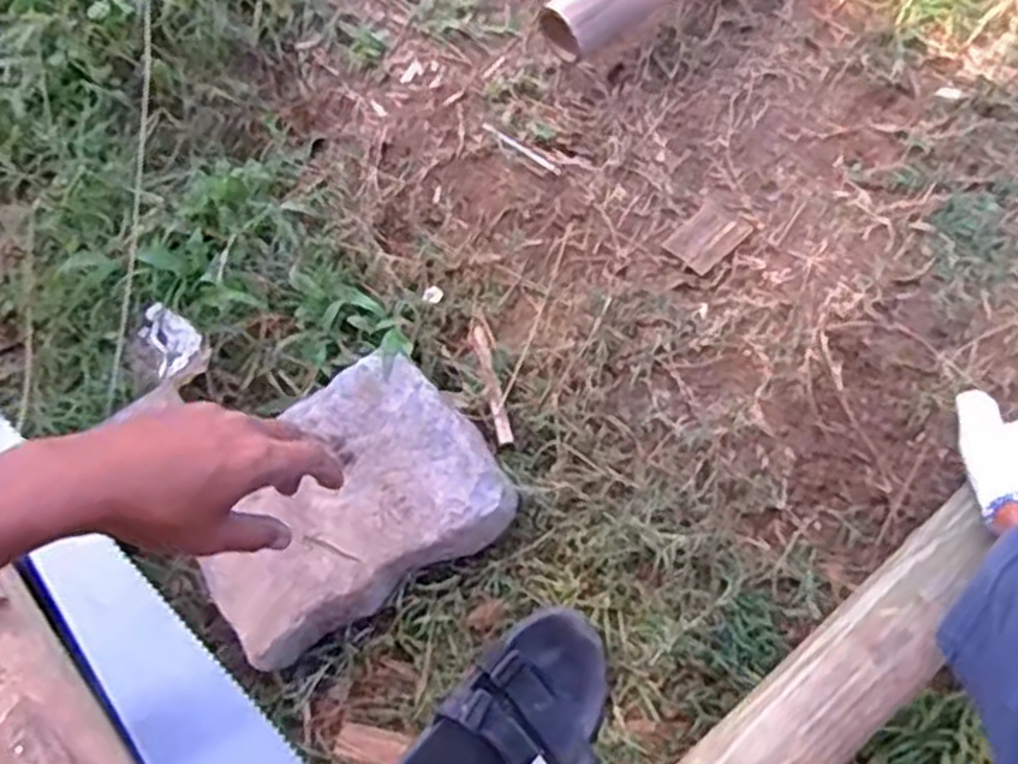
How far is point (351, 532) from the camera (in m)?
0.71
